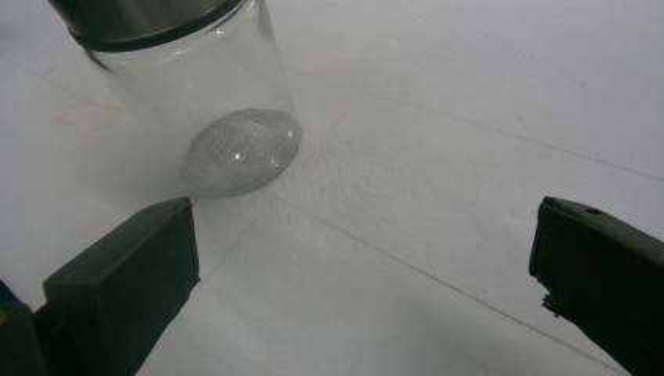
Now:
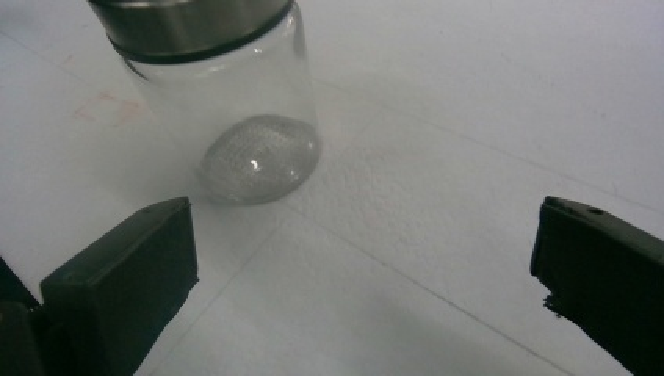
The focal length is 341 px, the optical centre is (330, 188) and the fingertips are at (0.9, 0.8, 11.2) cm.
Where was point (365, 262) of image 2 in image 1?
[347, 243]
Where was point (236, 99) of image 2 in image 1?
[205, 86]
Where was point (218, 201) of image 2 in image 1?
[200, 194]
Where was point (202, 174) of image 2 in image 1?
[184, 169]
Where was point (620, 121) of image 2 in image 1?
[601, 88]
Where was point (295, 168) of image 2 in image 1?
[275, 157]
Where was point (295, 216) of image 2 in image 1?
[276, 204]
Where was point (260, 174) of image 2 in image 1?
[241, 165]
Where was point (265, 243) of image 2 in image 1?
[247, 232]
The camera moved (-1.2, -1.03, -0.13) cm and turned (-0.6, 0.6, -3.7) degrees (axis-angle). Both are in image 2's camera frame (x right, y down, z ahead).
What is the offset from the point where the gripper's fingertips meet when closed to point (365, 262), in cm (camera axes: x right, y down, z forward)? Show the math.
In image 1: (347, 243)
Lens distortion: small
Without the rotation = (347, 243) rotated by (0.6, -0.6, 3.7) degrees = (340, 240)
Parallax in x = 340 - 365 = -25 px
Pixels from centre = 340 - 330 = 10 px
Depth = (focal length * move right - pixels from centre * move ahead) / parallax = (341 * (-1.2) - 10 * (-0.13)) / (-25) = (-409.2 - (-1.3)) / (-25) = -407.9 / (-25) = 16.3 cm
Right of the camera = (x - centre x) * depth / focal length = (365 - 330) * 16.3 / 341 = 1.7 cm
Down from the camera = (y - centre y) * depth / focal length = (262 - 188) * 16.3 / 341 = 3.5 cm
From the fingertips = (right, down, depth) - fingertips = (1.7, 3.5, 16.3) - (0.9, 0.8, 11.2) = (0.8, 2.7, 5.1) cm
Would the fingertips close on that exact spot? no
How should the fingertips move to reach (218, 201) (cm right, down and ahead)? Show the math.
In image 1: (200, 194)
Lens distortion: small
Without the rotation = (200, 194) rotated by (0.6, -0.6, 3.7) degrees = (196, 182)
Parallax in x = 196 - 218 = -22 px
Pixels from centre = 196 - 330 = -134 px
Depth = (focal length * move right - pixels from centre * move ahead) / parallax = (341 * (-1.2) - (-134) * (-0.13)) / (-22) = (-409.2 - 17.42) / (-22) = -426.62 / (-22) = 19.4 cm
Right of the camera = (x - centre x) * depth / focal length = (218 - 330) * 19.4 / 341 = -6.4 cm
Down from the camera = (y - centre y) * depth / focal length = (201 - 188) * 19.4 / 341 = 0.7 cm
From the fingertips = (right, down, depth) - fingertips = (-6.4, 0.7, 19.4) - (0.9, 0.8, 11.2) = (-7.3, -0.1, 8.2) cm
Would the fingertips close on that exact spot? no
